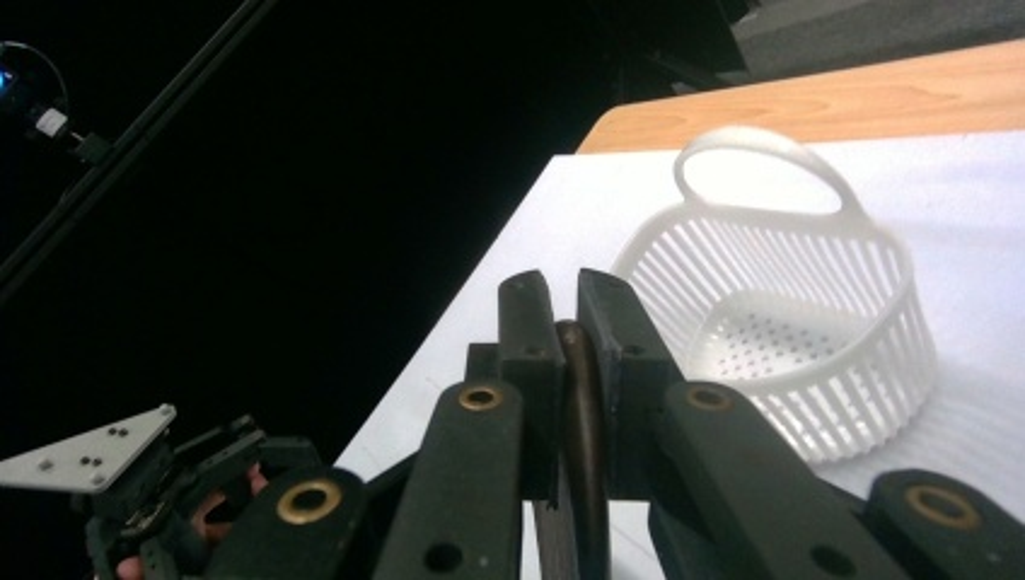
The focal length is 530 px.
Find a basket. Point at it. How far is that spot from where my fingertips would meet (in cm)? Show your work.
Where the fingertips would meet: at (552, 320), depth ~ 11.2 cm
Basket: at (777, 296), depth ~ 30.9 cm
Ahead = object depth - fingertip depth = 30.9 - 11.2 = 19.7 cm
Right of the fingertips ~ 14.8 cm
Down from the fingertips ~ -0.2 cm
Total distance = sqrt(ahead**2 + right**2 + down**2) = sqrt(19.7**2 + 14.8**2 + (-0.2)**2) = 24.6 cm
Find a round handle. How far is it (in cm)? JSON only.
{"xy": [740, 138], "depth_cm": 21.4}
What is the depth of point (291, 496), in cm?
5.7
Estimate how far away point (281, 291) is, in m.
1.10
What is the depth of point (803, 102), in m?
0.43
